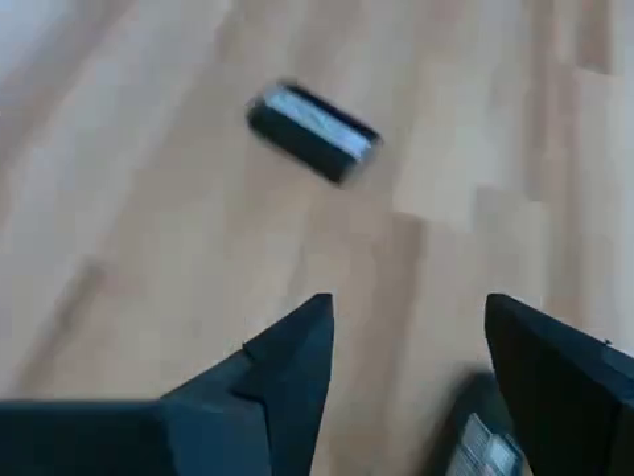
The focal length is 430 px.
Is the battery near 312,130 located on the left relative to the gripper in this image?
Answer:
Yes.
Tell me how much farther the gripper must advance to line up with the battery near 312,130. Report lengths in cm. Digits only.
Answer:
14.2
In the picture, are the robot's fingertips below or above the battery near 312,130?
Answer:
Below.
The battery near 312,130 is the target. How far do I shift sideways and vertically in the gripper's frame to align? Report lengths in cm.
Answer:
4.4 to the left and 3.3 up
